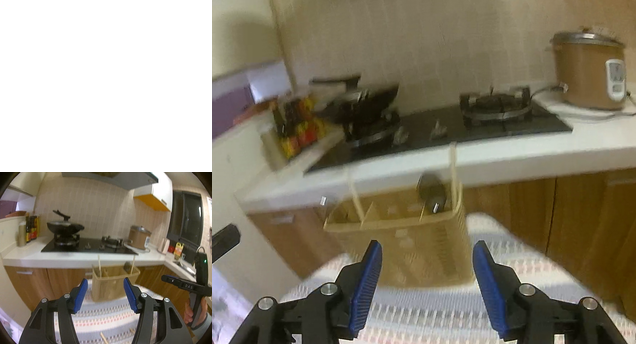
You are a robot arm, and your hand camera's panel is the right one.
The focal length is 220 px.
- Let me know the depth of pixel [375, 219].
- about 33.1 centimetres
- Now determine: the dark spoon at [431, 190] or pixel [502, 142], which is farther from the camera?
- pixel [502, 142]
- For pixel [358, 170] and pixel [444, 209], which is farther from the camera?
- pixel [358, 170]
